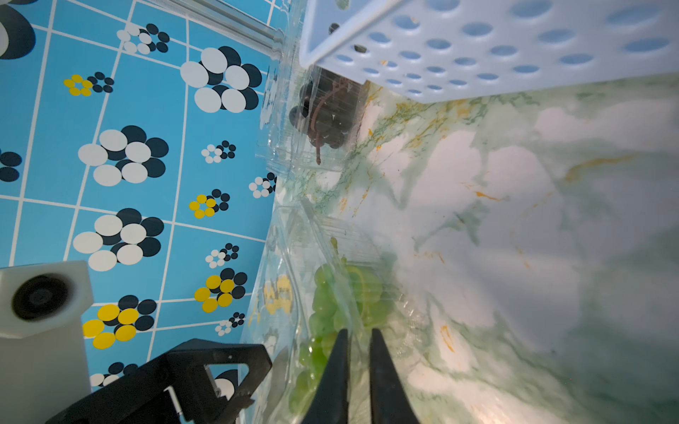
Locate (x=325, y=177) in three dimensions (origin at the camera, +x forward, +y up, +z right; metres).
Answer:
(0.282, 0.034, -0.032)

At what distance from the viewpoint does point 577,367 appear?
84 mm

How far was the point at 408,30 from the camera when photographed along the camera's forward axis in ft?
0.26

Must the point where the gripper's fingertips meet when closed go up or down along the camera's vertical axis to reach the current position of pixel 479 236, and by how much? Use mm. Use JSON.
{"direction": "up", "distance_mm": 37}

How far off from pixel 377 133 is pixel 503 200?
11.8 cm

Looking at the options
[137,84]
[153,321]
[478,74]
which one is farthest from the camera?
[153,321]

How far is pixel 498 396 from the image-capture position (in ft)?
0.34

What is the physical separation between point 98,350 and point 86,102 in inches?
16.17

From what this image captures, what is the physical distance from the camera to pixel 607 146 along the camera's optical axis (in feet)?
0.28

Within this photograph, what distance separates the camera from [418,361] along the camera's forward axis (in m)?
0.14

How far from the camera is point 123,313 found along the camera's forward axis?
17.53 inches

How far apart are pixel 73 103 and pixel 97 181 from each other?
0.12 m

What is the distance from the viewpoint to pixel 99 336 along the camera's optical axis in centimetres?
43.1

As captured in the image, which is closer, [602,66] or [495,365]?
[602,66]

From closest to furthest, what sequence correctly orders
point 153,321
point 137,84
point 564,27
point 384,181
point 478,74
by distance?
1. point 564,27
2. point 478,74
3. point 384,181
4. point 137,84
5. point 153,321

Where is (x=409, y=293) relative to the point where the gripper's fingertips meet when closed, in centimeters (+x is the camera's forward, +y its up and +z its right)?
(5.7, -0.1, 3.6)

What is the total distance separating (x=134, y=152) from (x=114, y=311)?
0.28 meters

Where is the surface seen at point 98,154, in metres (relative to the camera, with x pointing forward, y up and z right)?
(0.413, 0.086, -0.445)

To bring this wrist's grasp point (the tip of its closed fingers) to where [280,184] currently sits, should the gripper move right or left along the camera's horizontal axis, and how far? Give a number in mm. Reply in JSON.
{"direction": "left", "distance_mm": 141}

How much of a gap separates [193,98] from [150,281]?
0.35m

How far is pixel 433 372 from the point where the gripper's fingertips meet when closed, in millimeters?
67

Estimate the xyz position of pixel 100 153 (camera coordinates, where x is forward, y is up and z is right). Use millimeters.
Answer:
(414, 89, -443)

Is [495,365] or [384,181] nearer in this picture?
[495,365]

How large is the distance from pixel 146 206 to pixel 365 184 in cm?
47.3

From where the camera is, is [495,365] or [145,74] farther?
[145,74]

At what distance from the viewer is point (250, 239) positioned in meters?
0.55

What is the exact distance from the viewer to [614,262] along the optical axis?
0.261ft
